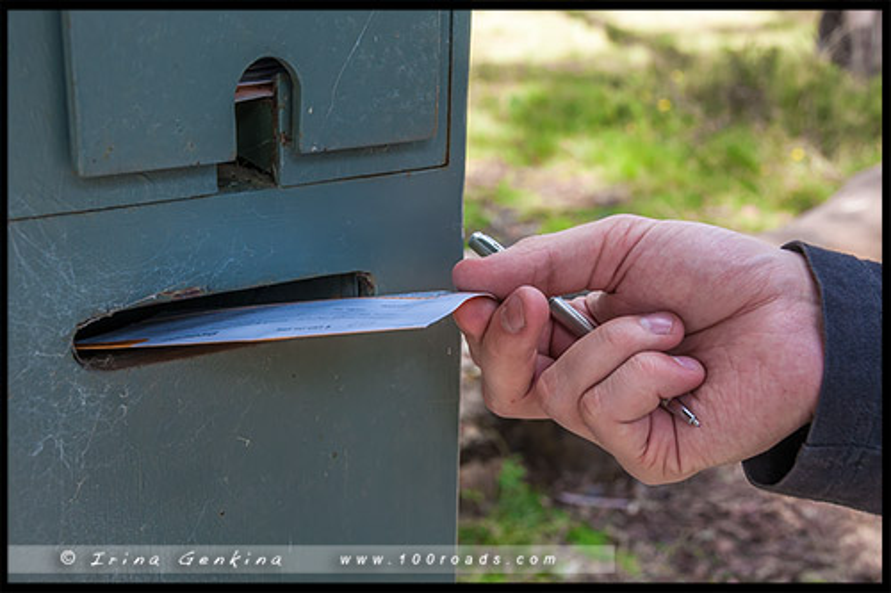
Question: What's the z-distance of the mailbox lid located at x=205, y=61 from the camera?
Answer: About 70.8 cm from the camera.

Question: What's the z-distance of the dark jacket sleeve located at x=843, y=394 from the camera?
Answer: About 79.2 cm from the camera.

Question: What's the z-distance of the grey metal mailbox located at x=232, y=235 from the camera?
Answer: About 74.7 cm from the camera.

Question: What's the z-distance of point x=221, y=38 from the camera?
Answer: About 70.9 cm from the camera.

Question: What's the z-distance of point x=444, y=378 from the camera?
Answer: About 83.6 cm from the camera.

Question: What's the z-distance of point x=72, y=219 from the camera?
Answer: About 70.5 cm from the camera.

